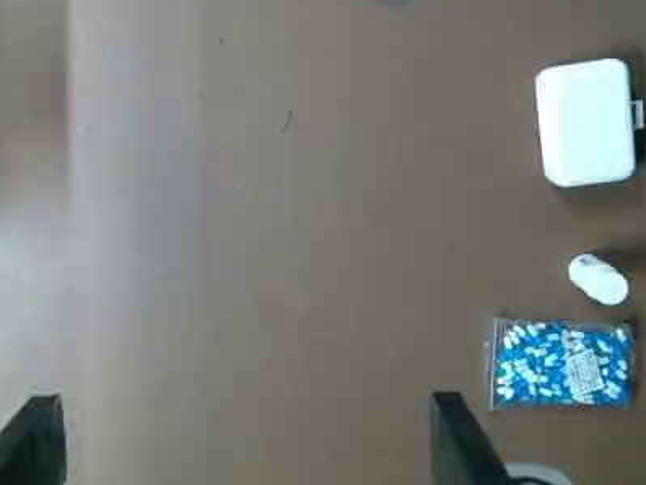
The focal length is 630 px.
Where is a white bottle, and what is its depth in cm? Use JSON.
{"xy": [594, 277], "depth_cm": 56.4}
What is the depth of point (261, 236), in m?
0.614
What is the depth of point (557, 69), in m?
0.554
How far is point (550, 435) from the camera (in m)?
0.624
